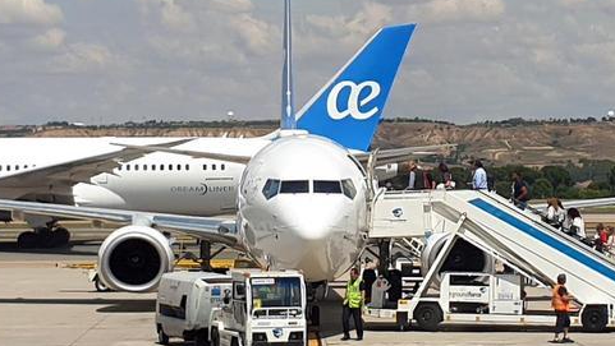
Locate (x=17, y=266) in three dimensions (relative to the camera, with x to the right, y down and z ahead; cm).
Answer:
(-1183, 379, 6249)

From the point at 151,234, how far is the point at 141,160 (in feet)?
94.4

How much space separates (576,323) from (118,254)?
486 inches

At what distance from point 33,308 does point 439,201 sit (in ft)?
40.9

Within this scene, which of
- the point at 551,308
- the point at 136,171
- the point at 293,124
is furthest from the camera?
the point at 136,171

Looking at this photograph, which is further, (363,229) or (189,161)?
(189,161)

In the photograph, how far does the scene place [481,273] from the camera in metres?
40.1

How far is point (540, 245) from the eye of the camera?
37.3 metres

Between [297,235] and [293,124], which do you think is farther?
[293,124]

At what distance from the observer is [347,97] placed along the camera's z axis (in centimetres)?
6175

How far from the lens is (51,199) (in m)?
69.0

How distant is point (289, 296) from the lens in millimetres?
30854

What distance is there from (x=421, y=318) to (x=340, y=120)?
83.6 feet

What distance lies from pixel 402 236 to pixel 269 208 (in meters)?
5.36

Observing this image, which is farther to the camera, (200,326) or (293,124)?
(293,124)

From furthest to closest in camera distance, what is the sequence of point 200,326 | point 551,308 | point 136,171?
point 136,171
point 551,308
point 200,326

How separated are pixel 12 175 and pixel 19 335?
30.8m

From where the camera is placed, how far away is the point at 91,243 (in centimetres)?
7722

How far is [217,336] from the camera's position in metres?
32.3

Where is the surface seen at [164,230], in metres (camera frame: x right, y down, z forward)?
(-4.03, 1.61, 42.90)

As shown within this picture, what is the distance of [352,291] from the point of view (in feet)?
114

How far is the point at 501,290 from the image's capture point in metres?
36.9

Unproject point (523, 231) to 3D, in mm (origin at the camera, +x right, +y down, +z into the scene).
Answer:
(5364, 1461, 37474)
